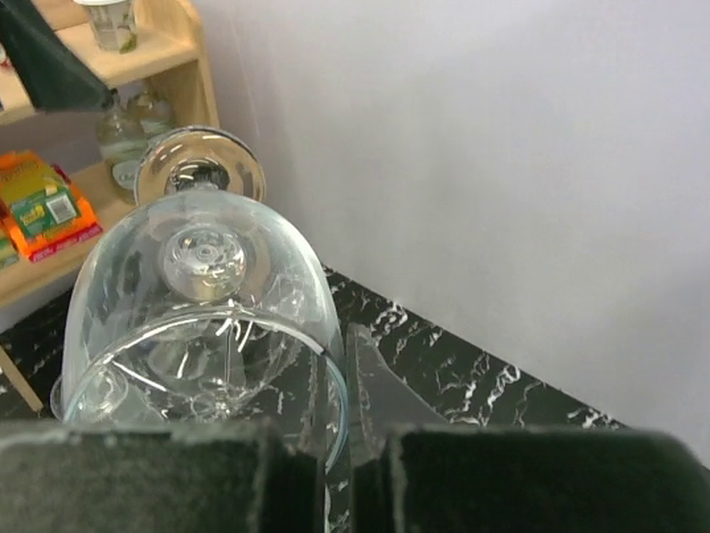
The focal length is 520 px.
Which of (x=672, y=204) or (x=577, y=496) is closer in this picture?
(x=577, y=496)

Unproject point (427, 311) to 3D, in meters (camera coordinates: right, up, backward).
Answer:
(0.124, -0.077, -0.889)

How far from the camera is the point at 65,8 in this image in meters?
0.692

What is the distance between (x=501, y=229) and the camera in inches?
27.45

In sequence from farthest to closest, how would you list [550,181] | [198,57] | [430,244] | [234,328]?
1. [430,244]
2. [198,57]
3. [550,181]
4. [234,328]

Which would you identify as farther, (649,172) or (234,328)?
(649,172)

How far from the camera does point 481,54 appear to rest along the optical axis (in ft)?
1.894

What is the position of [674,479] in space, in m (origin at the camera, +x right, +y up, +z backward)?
(0.020, -0.013, -0.032)

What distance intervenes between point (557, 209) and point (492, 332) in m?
0.260

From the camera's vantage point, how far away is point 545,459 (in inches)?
1.30

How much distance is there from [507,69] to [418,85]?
0.117m

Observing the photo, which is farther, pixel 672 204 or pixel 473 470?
pixel 672 204

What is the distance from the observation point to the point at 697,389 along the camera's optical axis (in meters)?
0.658

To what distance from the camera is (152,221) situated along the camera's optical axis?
0.504 ft

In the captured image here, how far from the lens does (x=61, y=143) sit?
2.748 feet

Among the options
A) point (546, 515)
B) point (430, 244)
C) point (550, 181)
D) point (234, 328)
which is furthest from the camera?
point (430, 244)

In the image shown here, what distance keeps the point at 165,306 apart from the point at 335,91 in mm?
644

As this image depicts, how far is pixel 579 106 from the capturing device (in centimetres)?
54.8

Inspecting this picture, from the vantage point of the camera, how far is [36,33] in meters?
0.279

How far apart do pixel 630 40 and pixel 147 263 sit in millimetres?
510

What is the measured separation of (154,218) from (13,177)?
2.093 feet

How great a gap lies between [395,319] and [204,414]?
78.4cm

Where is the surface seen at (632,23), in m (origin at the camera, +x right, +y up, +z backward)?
(0.256, 0.224, -0.477)
